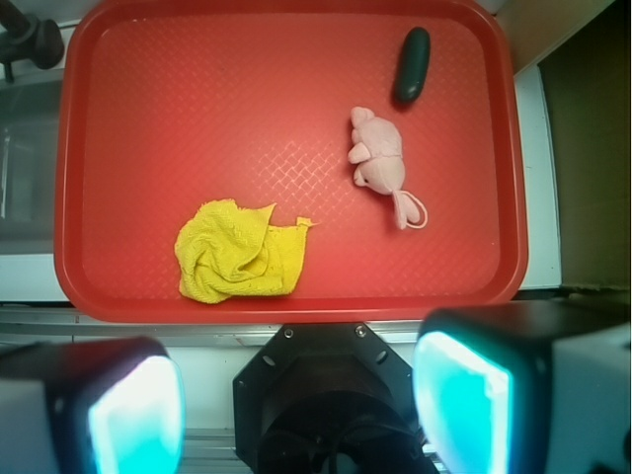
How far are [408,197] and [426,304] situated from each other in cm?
9.4

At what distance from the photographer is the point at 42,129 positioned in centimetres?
29.1

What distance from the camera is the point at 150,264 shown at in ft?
0.928

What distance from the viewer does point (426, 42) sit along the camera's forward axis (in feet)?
0.911

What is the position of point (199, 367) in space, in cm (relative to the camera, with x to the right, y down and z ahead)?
(-8.8, 11.1, 28.2)

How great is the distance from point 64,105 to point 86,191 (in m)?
0.081

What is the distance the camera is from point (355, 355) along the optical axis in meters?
0.268

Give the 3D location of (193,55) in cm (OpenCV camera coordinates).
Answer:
(-9.9, -17.2, 29.3)

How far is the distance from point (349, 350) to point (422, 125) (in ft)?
0.691

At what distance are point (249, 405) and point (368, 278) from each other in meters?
0.145

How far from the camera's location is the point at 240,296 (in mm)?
282

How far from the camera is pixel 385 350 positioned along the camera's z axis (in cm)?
27.1

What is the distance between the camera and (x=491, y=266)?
0.957ft

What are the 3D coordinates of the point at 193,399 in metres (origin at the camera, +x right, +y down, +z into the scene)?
(-0.094, 0.139, 0.281)

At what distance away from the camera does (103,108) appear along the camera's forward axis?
289mm

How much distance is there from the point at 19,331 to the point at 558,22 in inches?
21.42

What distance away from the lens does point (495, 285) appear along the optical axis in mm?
285

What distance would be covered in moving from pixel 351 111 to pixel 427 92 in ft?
0.246
